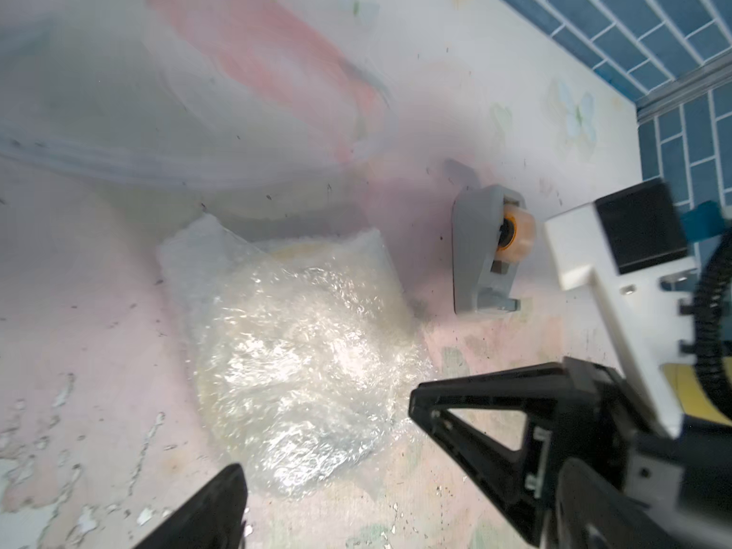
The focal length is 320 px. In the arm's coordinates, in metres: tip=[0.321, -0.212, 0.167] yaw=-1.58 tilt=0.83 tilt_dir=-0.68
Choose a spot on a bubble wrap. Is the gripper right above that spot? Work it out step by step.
Bubble wrap: at (307, 352)
Where the gripper would land: (288, 383)
Error right in the picture ≈ 0.013 m
Error up in the picture ≈ 0.018 m
Picture right, in the arm's axes = (cos(yaw), sin(yaw)) = (cos(-1.58), sin(-1.58)) = (-0.009, -1.000)
Picture up, in the arm's axes = (-sin(yaw), cos(yaw)) = (1.000, -0.009)
Move = error right · picture right + error up · picture up = 0.013 · (-0.009, -1.000) + 0.018 · (1.000, -0.009) = (0.018, -0.013) m
New position = tip + move = (0.321, -0.212) + (0.018, -0.013) = (0.339, -0.225) m
Distance to move = √(0.018² + (-0.013)²) = 0.022 m
Lined up (within 0.02 m)? 0.022 ≥ 0.02, so no
